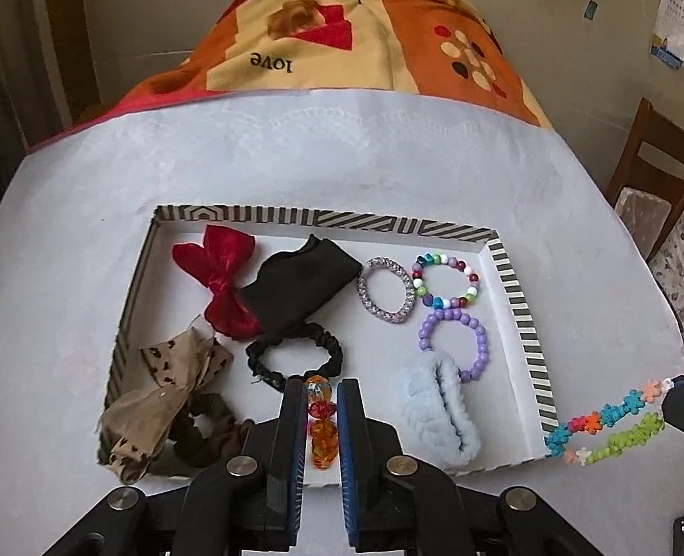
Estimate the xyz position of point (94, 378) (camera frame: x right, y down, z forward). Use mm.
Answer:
(-190, 76, 244)

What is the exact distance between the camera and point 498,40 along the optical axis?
0.640 meters

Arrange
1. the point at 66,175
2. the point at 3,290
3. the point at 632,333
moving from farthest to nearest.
the point at 632,333 > the point at 66,175 > the point at 3,290

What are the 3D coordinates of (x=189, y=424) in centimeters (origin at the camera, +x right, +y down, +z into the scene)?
(-9.4, 9.0, 21.2)

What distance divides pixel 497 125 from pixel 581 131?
601mm

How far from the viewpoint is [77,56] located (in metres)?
0.509

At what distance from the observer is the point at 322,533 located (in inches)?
8.46

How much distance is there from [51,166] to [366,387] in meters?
0.419

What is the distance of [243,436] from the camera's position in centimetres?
22.5

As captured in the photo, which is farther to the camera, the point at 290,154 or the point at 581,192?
the point at 581,192

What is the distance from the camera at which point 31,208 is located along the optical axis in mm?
316

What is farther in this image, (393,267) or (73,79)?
(73,79)

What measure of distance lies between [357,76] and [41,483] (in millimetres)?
519

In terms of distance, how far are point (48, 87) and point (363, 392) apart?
718 mm

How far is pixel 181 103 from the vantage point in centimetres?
37.3

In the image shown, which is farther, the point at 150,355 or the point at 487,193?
the point at 487,193

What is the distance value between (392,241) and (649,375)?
0.360m

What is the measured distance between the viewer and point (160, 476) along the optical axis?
0.613ft

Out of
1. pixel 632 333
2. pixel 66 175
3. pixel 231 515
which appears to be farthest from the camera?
pixel 632 333

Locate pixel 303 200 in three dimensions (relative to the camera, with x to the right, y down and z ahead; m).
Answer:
(-0.038, -0.076, 0.374)

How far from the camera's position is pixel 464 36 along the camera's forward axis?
0.531 m

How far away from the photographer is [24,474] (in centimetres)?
18.3

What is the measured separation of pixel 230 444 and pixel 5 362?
217 millimetres
